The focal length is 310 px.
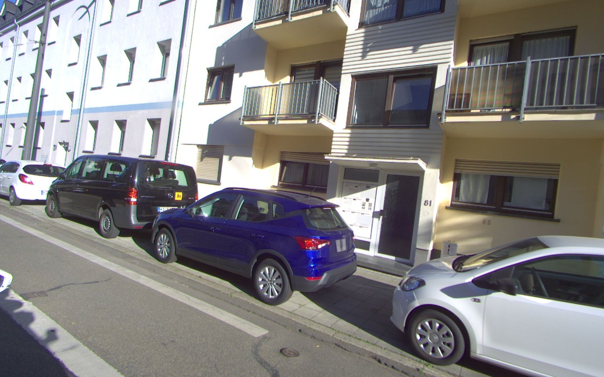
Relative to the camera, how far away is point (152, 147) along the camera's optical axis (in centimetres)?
1310

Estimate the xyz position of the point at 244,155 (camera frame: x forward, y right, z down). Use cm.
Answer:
(1010, -191, -128)

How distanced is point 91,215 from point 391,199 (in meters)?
7.51

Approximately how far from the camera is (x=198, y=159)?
11.4 m

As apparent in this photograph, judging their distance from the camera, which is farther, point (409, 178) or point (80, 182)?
point (80, 182)

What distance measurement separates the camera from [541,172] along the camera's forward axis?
655 centimetres

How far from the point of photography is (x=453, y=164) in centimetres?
735

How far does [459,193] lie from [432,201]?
7.97 feet

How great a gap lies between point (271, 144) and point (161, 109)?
17.2 ft

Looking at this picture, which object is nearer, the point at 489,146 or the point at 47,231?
the point at 489,146

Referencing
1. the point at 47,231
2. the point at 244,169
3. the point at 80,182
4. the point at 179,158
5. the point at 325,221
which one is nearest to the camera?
the point at 325,221

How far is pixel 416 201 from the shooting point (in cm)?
736

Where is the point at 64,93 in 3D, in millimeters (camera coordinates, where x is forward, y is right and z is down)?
(17405, -13406, -5592)

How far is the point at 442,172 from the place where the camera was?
7149mm

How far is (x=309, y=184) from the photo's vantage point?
10.00 meters

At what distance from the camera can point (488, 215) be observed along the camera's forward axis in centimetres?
691

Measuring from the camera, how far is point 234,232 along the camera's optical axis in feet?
15.7

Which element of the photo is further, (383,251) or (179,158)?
(179,158)

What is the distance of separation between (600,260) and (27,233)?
9773 millimetres

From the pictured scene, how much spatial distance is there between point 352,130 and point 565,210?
189 inches

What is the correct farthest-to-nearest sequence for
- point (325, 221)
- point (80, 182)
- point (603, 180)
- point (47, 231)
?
point (80, 182)
point (47, 231)
point (603, 180)
point (325, 221)

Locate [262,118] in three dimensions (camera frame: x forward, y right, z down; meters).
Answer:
(8.81, -1.16, -2.14)

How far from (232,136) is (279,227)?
6.69 meters
